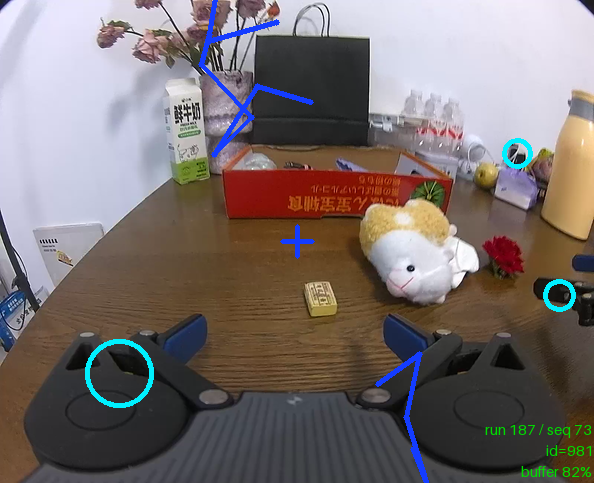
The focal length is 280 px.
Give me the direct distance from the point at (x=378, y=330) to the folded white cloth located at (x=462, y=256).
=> 145 mm
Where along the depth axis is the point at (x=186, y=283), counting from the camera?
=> 254 mm
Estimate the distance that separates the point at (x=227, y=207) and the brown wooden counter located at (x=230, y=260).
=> 111 mm
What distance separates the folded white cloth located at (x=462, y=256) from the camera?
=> 264 mm
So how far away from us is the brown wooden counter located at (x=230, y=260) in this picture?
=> 291 mm
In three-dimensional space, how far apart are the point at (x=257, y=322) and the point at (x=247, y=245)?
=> 128 mm
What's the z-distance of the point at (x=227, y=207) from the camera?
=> 374 mm
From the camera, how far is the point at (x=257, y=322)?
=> 210 mm
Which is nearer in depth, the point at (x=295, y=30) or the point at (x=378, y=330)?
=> The point at (x=378, y=330)
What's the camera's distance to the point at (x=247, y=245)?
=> 320 mm
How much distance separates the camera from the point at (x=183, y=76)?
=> 582 mm
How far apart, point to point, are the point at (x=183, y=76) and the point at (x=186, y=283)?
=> 613 mm
